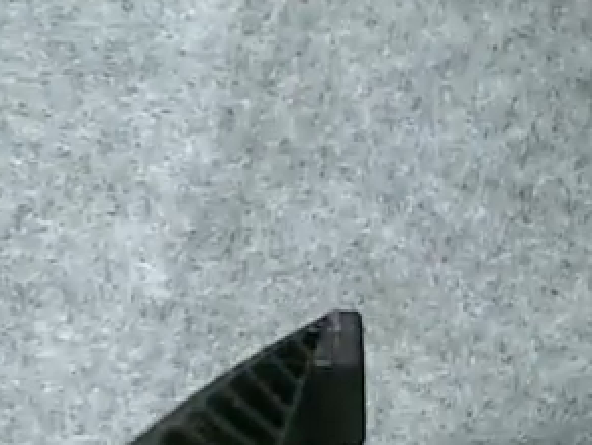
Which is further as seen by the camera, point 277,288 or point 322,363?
point 277,288

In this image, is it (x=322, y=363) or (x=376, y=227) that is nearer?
(x=322, y=363)

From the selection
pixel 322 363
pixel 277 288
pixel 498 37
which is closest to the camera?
pixel 322 363

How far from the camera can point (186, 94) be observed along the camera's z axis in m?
0.205

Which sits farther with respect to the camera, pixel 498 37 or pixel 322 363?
pixel 498 37

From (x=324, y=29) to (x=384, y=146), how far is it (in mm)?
29

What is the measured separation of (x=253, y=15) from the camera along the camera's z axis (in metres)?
0.198

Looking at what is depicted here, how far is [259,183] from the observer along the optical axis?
8.25 inches

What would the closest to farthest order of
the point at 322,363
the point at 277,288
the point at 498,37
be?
the point at 322,363
the point at 498,37
the point at 277,288

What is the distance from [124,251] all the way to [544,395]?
10.5 centimetres

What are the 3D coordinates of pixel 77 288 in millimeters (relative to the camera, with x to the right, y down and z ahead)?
(-51, 15, 223)

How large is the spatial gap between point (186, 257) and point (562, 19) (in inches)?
3.95

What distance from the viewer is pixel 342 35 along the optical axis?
19.8cm

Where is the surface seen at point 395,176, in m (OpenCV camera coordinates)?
(0.022, -0.010, 0.206)

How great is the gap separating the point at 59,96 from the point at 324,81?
59 millimetres

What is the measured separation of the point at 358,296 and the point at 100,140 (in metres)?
0.069

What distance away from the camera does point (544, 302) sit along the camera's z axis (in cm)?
21.1

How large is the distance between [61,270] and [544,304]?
4.44 inches

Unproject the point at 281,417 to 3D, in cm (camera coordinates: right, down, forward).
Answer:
(-0.2, 2.3, 11.0)

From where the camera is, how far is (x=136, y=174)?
8.38 inches

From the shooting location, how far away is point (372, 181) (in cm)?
20.7

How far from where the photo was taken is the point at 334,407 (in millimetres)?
121

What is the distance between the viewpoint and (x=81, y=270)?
221 millimetres
